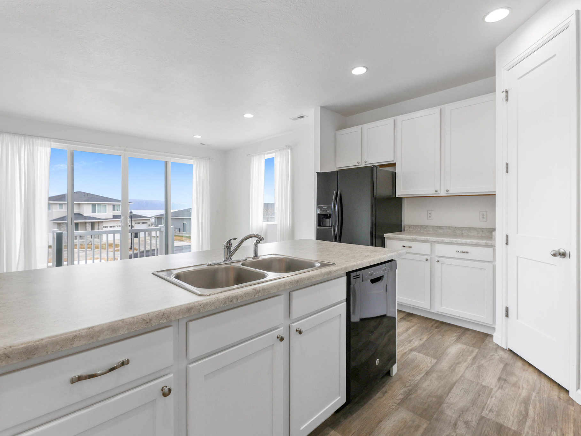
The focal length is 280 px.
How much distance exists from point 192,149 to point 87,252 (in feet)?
9.18

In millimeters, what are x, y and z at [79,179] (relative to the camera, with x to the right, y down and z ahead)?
(-3551, -655, 4738)

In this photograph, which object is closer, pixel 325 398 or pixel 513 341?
pixel 325 398

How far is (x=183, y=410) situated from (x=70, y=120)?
16.3 ft

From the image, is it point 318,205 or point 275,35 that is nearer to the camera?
point 275,35

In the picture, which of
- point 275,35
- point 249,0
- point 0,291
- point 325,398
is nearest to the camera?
point 0,291

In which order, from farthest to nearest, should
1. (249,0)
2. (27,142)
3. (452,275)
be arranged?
(27,142), (452,275), (249,0)

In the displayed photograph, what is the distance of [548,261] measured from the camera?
1.94 meters

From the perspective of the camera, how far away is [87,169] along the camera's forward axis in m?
4.82

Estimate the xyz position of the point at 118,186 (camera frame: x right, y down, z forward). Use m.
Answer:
(-3.12, -0.58, 5.12)

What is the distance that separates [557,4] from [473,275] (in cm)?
214

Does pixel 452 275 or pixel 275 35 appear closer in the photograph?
pixel 275 35

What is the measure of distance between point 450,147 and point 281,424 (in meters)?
3.00

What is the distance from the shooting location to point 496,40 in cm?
238

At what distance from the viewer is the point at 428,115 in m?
3.16

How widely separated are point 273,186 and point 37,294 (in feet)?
14.7

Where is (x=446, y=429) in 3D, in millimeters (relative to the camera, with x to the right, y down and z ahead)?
(851, 1148, 1539)

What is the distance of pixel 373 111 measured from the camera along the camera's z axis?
13.3ft

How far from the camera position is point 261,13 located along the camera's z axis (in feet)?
6.67

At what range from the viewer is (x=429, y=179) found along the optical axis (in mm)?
3186

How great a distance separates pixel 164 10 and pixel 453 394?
3.25m

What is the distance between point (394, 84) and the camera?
3.21 m

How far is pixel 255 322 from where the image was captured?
1.14 meters
